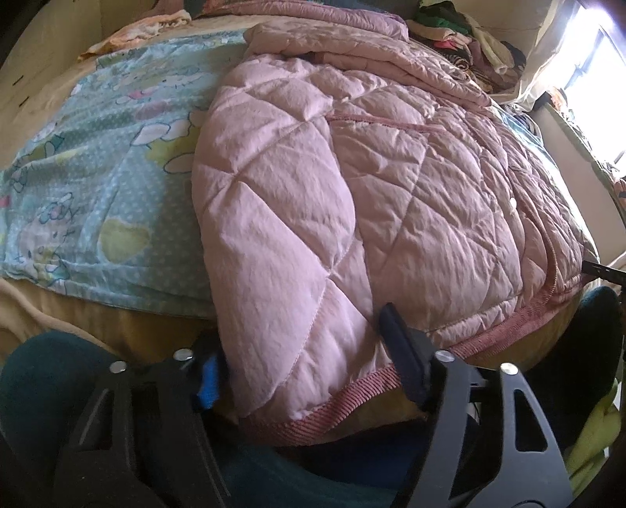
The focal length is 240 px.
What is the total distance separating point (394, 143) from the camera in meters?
0.156

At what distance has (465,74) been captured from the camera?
1.097 ft

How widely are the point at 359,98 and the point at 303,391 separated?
0.233 m

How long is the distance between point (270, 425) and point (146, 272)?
98 mm

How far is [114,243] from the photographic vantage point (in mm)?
107

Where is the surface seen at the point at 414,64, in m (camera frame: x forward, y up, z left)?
(0.259, 0.276, -0.153)

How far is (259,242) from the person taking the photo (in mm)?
94

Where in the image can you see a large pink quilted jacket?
(352, 187)

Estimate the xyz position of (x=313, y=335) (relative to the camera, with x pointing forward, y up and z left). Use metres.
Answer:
(0.093, -0.035, 0.000)

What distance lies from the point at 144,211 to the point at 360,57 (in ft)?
1.054

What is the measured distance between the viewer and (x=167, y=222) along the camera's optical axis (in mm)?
123

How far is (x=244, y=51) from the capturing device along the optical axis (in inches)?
11.98

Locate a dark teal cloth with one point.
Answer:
(47, 371)

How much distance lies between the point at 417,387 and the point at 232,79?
25.1 centimetres

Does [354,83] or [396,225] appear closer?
[396,225]

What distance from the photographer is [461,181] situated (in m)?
0.153

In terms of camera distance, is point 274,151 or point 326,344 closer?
point 326,344

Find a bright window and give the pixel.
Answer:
(590,66)

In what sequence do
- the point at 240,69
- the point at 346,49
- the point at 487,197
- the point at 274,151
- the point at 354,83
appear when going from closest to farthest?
the point at 274,151, the point at 487,197, the point at 240,69, the point at 354,83, the point at 346,49

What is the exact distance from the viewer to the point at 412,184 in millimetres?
142
